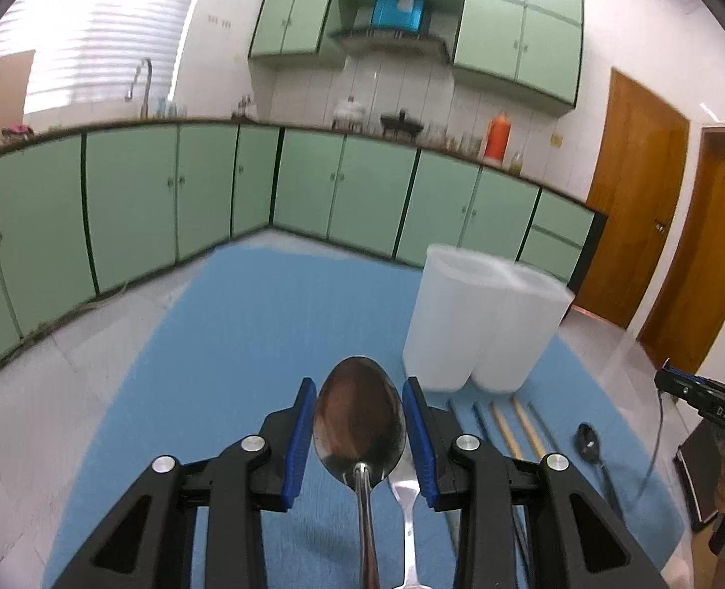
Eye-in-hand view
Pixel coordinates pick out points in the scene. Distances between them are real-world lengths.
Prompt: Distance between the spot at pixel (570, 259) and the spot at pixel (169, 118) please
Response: ~2.19 metres

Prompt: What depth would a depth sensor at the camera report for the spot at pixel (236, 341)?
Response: ~0.28 metres

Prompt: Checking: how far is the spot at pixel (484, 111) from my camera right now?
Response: ~1.75 metres

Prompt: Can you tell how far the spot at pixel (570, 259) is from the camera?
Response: ~1.48 metres

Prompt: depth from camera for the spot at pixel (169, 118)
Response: ~0.97 metres

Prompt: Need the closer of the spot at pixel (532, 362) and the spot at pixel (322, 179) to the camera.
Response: the spot at pixel (532, 362)

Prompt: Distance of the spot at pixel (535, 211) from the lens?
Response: ~1.47 metres

